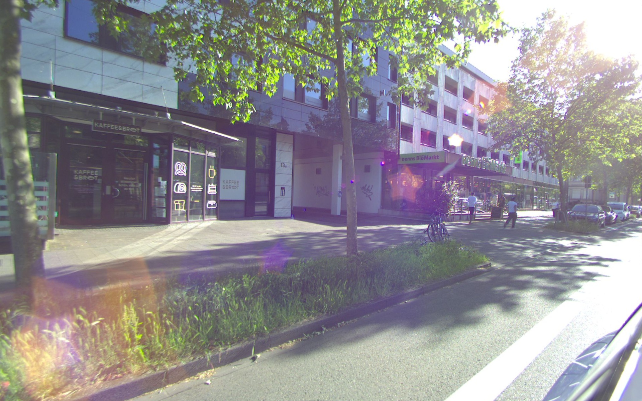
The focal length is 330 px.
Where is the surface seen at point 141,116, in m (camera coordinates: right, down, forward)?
(-5.43, -2.41, 10.32)

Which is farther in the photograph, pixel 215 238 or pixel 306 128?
pixel 306 128

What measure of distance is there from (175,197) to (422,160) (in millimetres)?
14872

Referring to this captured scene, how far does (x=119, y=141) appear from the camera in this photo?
42.9 ft

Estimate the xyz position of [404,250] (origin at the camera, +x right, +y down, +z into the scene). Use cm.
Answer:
(200, 118, 756)

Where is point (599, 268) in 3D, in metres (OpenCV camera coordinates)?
(6.38, 1.57, 7.50)

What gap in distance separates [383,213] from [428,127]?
12.1m

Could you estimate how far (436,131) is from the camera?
3244cm

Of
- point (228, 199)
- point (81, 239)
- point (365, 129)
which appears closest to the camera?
point (81, 239)

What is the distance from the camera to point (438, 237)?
8.81 meters

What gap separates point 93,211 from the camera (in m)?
11.6

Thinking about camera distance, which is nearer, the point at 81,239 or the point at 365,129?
the point at 81,239

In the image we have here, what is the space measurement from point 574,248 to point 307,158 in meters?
20.4

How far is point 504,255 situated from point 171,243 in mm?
8780

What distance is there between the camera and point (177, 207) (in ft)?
39.2

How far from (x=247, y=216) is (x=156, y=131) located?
565 cm

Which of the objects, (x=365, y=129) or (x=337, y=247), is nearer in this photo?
(x=337, y=247)

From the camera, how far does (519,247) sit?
1047cm

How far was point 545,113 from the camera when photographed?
57.9 feet

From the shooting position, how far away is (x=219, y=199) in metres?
14.0

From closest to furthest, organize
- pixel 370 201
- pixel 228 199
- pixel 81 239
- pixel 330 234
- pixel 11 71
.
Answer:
1. pixel 11 71
2. pixel 81 239
3. pixel 330 234
4. pixel 228 199
5. pixel 370 201

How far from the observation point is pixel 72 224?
33.4 ft

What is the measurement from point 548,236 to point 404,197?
8826mm
